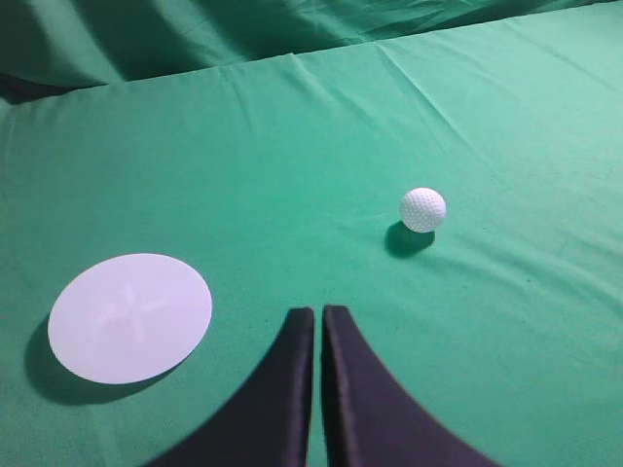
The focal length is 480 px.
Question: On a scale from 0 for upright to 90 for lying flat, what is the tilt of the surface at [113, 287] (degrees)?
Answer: Approximately 79°

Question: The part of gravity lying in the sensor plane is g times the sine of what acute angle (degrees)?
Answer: Approximately 44°

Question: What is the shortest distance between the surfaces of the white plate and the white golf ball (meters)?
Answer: Approximately 0.175 m

